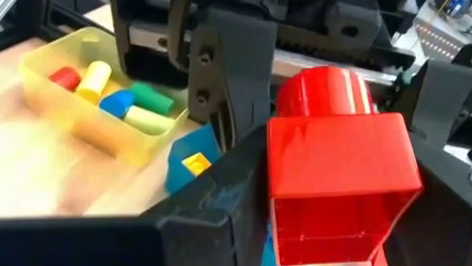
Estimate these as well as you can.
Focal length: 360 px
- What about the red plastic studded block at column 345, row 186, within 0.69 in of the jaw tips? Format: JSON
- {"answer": false}
